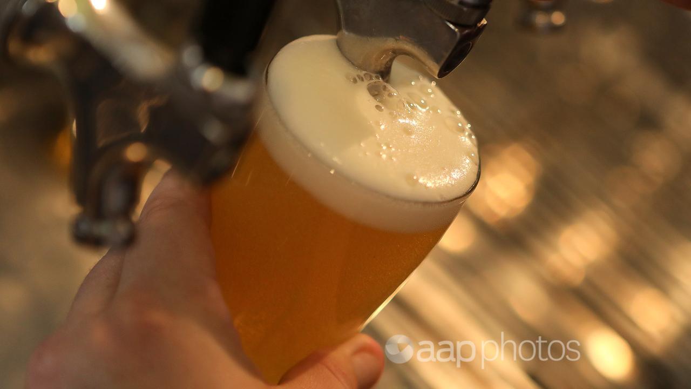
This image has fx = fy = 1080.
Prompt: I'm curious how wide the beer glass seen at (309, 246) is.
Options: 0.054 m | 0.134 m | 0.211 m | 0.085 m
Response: 0.085 m

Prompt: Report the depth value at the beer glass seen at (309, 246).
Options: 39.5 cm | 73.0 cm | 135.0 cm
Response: 39.5 cm

